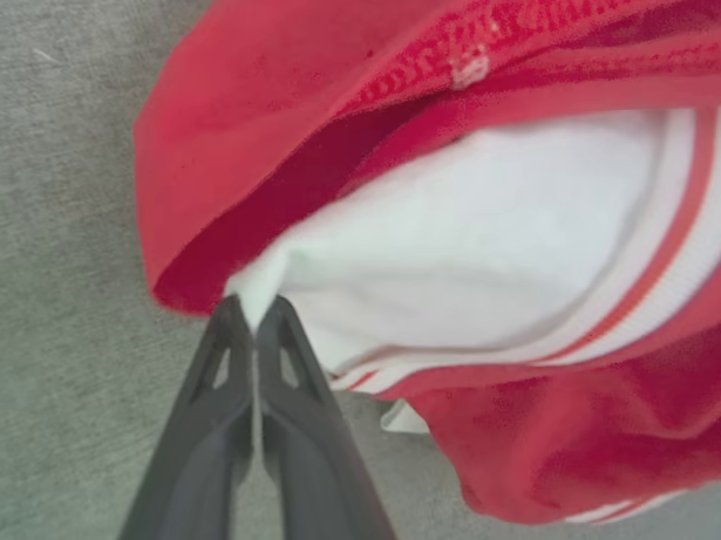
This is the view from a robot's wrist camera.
**Find the depth of the spot at (x=572, y=163). (Unit: m) No need to be exact. Digits only.**
0.11

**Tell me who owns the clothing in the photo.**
Can't tell from the photo.

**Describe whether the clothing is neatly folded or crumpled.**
It is crumpled and bunched up rather than neatly folded.

**Let me check the distance from the spot at pixel (x=72, y=335) to the spot at pixel (x=42, y=59). (Unit: m) No need to be exact. Digits only.**
0.06

**How far is the spot at pixel (x=678, y=521) from the spot at (x=572, y=163)? (Unit: m) No need to be exact. Digits only.**
0.18

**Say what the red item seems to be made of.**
Fabric.

